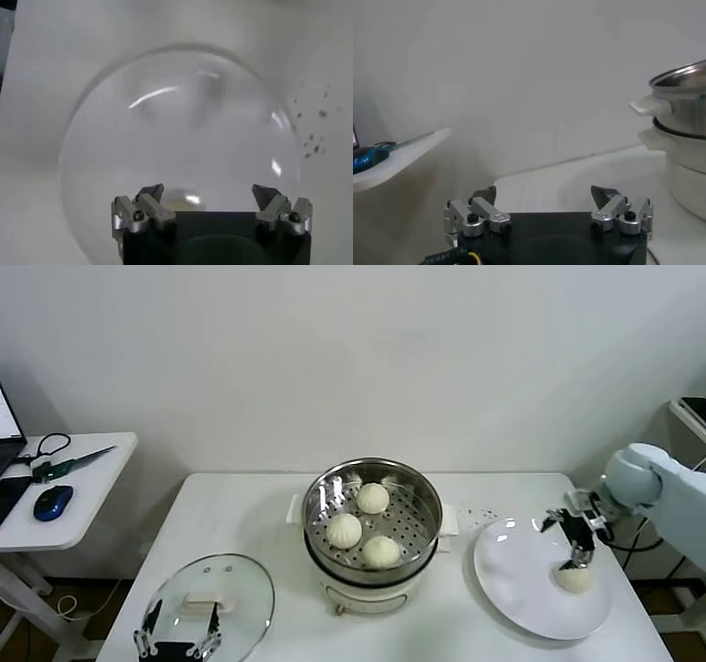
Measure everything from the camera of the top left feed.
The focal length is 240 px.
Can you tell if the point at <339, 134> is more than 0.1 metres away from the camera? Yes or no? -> Yes.
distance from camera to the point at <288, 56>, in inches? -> Approximately 14 inches.
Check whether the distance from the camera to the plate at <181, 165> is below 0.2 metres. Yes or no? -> No.
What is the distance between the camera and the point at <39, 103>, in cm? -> Estimated at 32 centimetres.
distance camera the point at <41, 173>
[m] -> Maybe 0.32 metres.
